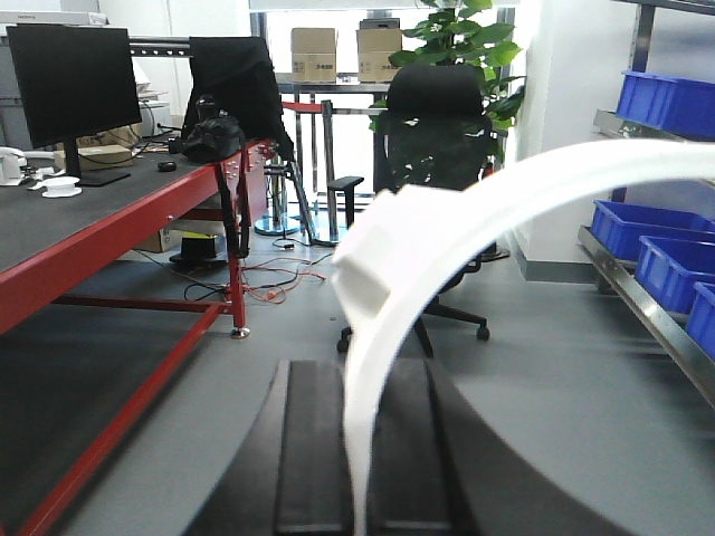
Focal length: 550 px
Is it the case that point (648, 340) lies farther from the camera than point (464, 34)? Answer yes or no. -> no
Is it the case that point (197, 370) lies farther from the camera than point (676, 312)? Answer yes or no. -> yes
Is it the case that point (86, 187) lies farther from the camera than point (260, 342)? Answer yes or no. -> no
